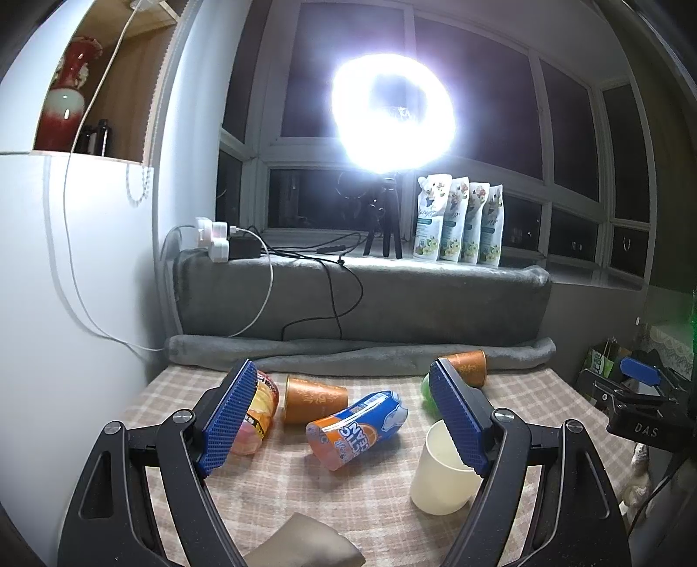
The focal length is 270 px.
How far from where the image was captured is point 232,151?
2.765 feet

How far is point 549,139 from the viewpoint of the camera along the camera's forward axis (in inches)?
41.55

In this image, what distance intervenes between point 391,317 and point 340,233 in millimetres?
803

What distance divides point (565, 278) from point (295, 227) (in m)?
1.099

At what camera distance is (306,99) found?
3.320ft

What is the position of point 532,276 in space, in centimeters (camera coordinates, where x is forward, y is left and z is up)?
(48.9, -41.7, 3.2)

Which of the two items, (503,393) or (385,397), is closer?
(385,397)

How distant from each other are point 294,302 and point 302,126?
3.164ft

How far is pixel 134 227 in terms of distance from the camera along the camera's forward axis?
369 millimetres

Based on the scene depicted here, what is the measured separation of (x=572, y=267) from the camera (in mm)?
1262

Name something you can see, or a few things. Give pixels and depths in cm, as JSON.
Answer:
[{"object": "blue-orange can", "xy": [357, 430], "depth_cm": 27.0}, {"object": "grey roll", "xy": [417, 359], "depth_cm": 46.8}, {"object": "cream cup", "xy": [442, 478], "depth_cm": 17.7}]

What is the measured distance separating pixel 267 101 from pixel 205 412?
132.0 cm

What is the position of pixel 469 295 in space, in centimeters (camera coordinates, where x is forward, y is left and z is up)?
(48.5, -24.6, -0.9)

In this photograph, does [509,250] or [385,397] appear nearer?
[385,397]

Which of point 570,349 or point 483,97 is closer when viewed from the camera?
point 570,349

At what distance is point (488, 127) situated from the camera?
3.516 ft

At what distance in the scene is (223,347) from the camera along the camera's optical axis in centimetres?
44.1

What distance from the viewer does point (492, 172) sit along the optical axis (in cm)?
112.4
